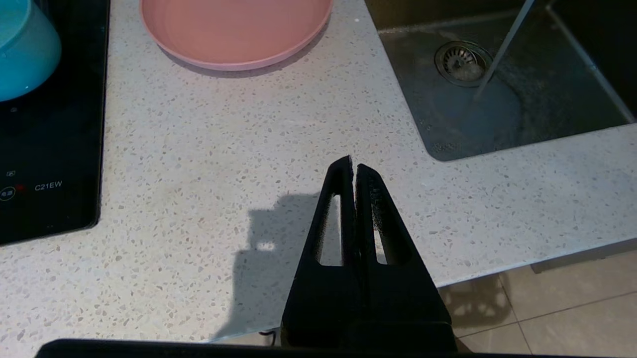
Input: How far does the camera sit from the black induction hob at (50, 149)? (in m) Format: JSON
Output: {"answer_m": 0.283}
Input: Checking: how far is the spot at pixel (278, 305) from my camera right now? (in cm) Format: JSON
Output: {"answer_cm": 24.1}
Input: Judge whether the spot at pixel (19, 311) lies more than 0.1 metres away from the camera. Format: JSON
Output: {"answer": true}
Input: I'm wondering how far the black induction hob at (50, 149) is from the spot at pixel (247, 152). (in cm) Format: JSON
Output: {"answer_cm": 17.2}
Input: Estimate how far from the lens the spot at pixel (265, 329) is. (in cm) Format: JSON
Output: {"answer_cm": 23.5}
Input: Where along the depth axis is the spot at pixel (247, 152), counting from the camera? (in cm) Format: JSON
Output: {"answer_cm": 28.9}
